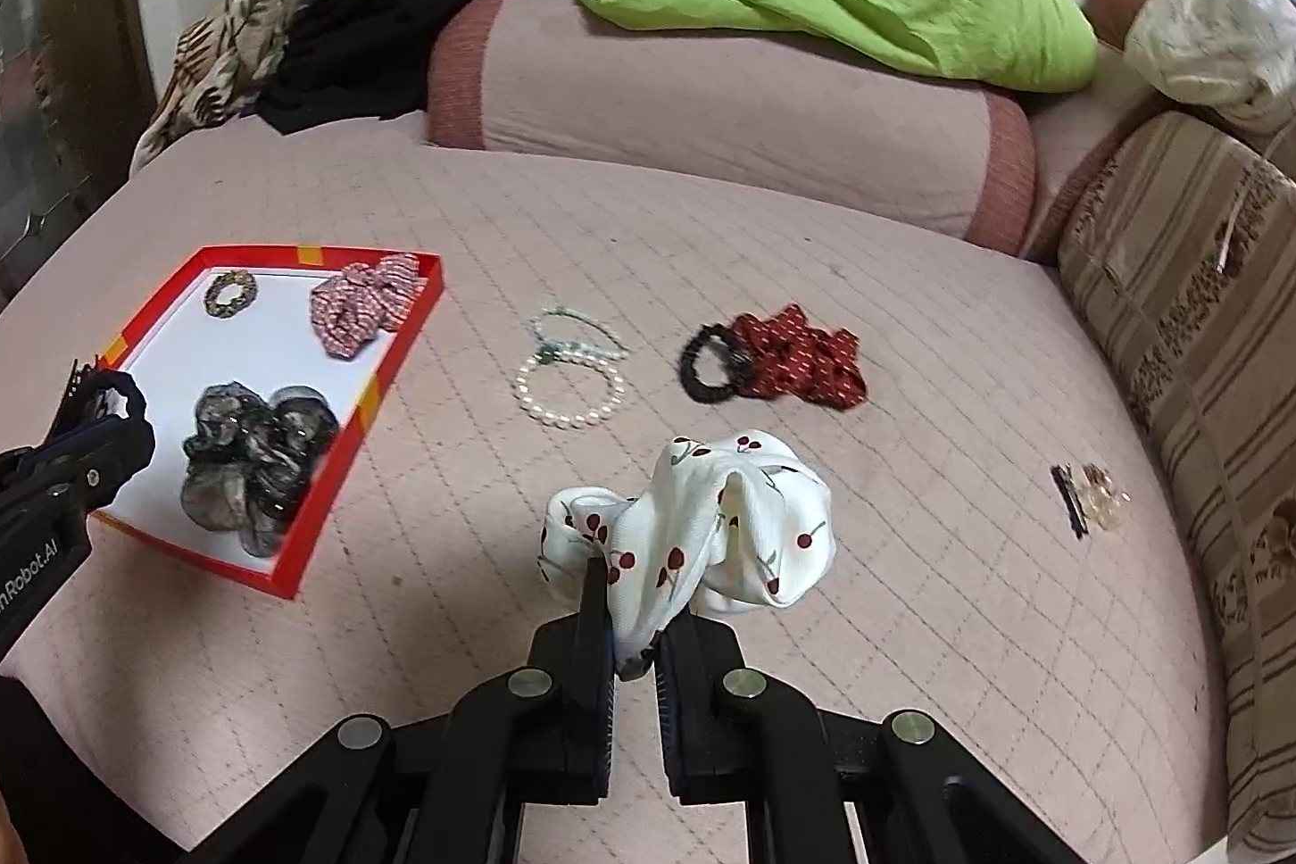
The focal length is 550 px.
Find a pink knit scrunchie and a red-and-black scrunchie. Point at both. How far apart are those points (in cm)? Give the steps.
Pink knit scrunchie: pixel (362, 303), depth ≈ 32.8 cm
Red-and-black scrunchie: pixel (776, 356), depth ≈ 35.0 cm
Gap across the image ≈ 27.6 cm
Depth gap = 35.0 - 32.8 = 2.2 cm
Total distance = sqrt(gap across the image^2 + depth gap^2) = sqrt(27.6^2 + 2.2^2) = 27.7 cm
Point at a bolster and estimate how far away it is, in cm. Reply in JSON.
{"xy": [723, 102], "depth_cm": 52.9}
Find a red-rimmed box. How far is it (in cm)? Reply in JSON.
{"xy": [314, 517], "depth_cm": 25.0}
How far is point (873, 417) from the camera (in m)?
0.352
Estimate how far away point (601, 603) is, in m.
0.096
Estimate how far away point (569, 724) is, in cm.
6.9
